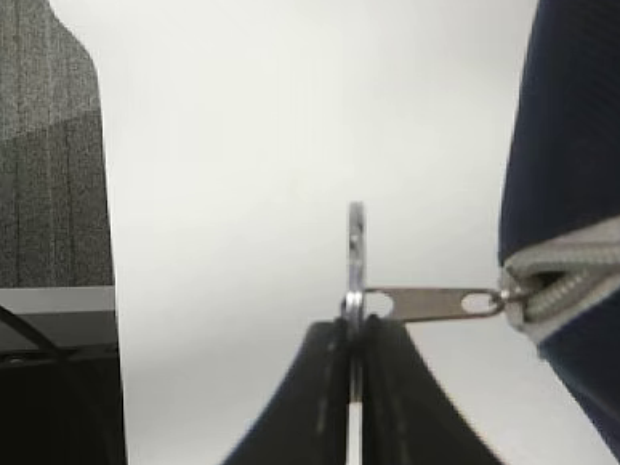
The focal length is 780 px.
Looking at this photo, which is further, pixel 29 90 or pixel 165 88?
pixel 29 90

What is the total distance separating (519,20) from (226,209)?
0.472 ft

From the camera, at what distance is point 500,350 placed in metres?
0.277

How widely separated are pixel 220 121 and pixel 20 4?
4.522 feet

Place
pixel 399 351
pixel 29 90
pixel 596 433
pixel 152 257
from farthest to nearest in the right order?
1. pixel 29 90
2. pixel 152 257
3. pixel 596 433
4. pixel 399 351

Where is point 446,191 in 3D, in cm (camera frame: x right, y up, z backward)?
(5.3, 1.6, -30.2)

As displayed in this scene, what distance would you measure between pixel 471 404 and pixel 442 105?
118 millimetres

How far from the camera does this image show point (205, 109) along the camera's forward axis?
0.354 meters

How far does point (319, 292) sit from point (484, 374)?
7.1 centimetres

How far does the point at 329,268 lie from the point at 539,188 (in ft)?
0.605

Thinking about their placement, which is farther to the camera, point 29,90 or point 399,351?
point 29,90

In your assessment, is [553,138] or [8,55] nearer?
[553,138]

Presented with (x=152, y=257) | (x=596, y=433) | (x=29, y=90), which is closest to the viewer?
(x=596, y=433)

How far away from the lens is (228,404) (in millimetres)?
309

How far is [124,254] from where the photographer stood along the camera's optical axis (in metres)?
0.347

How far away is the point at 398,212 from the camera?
307mm

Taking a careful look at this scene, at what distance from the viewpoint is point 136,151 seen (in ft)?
1.184

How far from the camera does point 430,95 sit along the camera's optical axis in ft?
1.037

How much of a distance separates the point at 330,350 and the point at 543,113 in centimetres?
5.3

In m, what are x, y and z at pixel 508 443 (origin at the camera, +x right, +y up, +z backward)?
(0.068, -0.072, -0.267)

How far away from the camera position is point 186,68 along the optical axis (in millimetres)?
365

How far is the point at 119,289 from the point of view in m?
0.342

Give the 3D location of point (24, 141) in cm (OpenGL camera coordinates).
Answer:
(-51.1, 16.4, -145.5)
